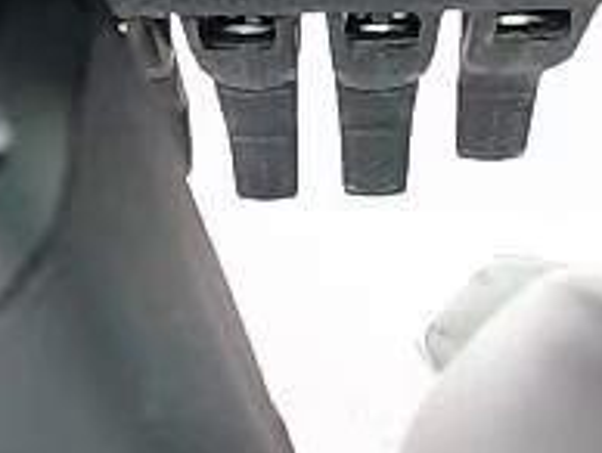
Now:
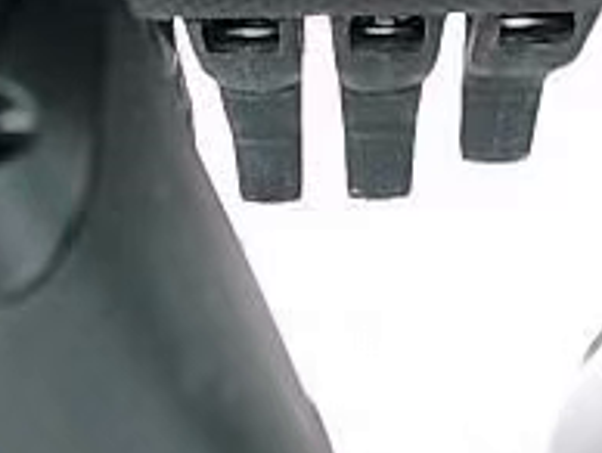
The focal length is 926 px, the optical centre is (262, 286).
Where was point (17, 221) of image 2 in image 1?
moved
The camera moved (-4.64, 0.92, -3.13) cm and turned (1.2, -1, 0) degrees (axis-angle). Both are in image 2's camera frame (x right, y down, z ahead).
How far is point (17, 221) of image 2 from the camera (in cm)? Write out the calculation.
Same point in image 1: it moved, so can't triangulate
Estimated depth ≈ 5.3 cm
